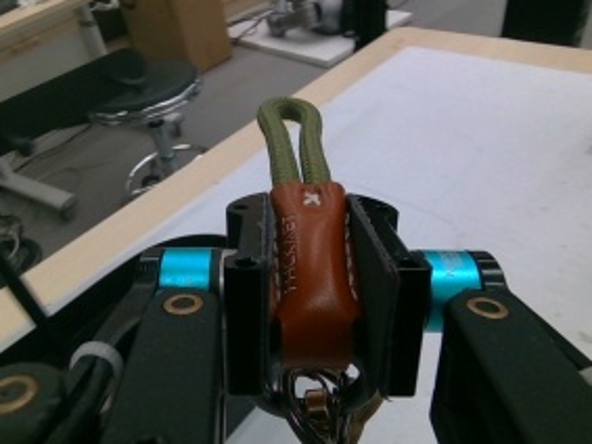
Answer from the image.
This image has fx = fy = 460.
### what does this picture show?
it shows a gripper holding a brown leather strap with a green cord loop above a white-topped table.

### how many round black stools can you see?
there's one round black stool.

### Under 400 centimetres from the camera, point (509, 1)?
Yes.

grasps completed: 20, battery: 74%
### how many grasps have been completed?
20 grasps have been completed.

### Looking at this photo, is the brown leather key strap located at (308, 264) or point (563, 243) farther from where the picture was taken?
Point (563, 243) is deeper.

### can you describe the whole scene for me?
a black gripper with bright blue parts is holding a brown leather key strap with a green cord loop over a table with a white top and a light wood edge. behind the table there's a grey floor with a round black stool on it. a brown box and some other equipment are further back.

